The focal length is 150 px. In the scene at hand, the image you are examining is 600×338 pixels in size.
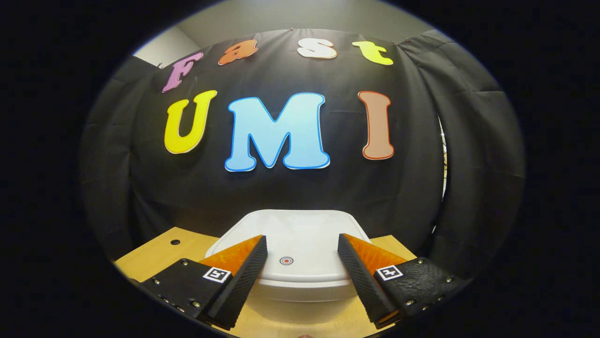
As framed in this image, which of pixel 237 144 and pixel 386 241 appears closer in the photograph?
pixel 237 144

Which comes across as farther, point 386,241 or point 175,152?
point 386,241

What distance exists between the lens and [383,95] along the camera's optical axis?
45.5 cm

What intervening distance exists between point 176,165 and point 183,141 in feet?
0.418

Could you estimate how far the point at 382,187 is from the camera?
51.5 cm

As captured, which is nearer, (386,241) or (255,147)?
(255,147)

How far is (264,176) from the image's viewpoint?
47.7 centimetres

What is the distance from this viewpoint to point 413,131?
47.1 centimetres

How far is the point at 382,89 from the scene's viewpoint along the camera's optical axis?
454mm

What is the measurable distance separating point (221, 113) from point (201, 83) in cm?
28.4

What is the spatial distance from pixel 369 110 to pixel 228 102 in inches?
20.98

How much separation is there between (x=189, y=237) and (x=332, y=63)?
43.89 inches

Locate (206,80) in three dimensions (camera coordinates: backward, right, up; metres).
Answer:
(-0.452, -0.437, 0.488)

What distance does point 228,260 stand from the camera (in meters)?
0.085

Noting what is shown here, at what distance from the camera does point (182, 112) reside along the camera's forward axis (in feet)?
1.493

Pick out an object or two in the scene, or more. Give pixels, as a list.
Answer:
- white bin (290, 263)

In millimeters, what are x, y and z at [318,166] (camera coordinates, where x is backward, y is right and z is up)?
(-456, 55, 24)

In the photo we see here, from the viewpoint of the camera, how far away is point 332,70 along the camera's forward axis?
0.450 metres
